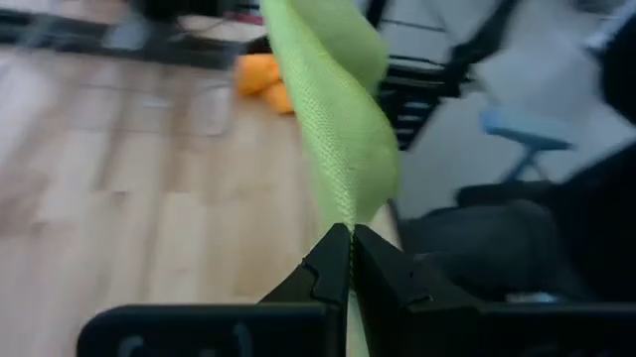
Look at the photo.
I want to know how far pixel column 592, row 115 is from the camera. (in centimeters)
257.1 centimeters
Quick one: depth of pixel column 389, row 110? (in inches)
29.2 inches
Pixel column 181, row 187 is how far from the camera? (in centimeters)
43.6 centimeters
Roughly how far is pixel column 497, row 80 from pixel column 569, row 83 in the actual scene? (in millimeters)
871 millimeters
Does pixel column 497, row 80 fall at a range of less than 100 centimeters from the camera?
nope
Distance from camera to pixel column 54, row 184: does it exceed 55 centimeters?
nope
